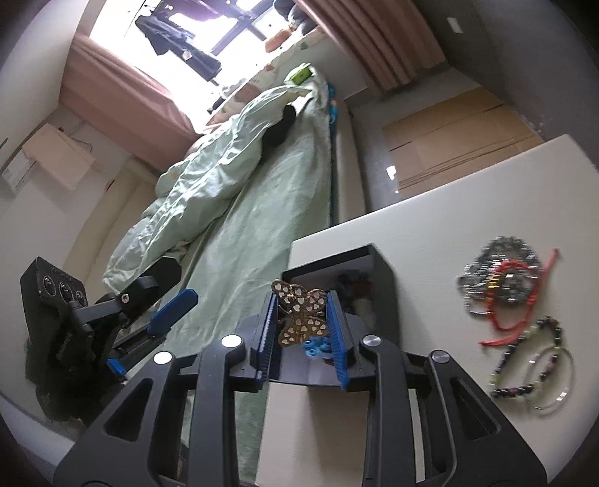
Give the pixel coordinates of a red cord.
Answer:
(498, 277)

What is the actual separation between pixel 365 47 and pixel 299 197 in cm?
122.1

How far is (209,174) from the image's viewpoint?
696mm

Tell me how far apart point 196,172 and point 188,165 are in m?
0.127

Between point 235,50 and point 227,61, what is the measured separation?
16.5 centimetres

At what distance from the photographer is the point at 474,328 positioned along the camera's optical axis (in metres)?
0.139

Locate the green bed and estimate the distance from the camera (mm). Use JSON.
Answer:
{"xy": [255, 240], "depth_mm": 445}

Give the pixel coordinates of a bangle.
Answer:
[535, 360]

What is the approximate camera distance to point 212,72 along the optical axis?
1586 mm

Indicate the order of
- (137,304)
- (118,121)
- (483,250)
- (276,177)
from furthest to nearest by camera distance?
(118,121)
(276,177)
(483,250)
(137,304)

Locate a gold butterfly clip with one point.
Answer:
(300,318)

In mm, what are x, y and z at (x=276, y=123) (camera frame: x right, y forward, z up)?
(-74, 646, 361)

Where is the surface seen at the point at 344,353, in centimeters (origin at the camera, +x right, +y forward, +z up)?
(1.5, 7.0, -3.8)

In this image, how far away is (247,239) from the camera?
0.471 m

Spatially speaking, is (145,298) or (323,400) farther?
(323,400)

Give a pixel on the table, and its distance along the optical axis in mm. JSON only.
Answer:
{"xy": [431, 210], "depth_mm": 223}

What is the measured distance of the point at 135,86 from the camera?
3.856ft

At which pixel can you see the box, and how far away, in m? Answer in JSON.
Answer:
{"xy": [382, 285], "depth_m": 0.179}

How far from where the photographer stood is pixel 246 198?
1.953 feet

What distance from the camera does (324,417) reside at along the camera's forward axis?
0.178 meters

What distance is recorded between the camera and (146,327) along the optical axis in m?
0.156

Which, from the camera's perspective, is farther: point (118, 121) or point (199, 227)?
point (118, 121)

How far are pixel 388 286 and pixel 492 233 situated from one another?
0.117 metres
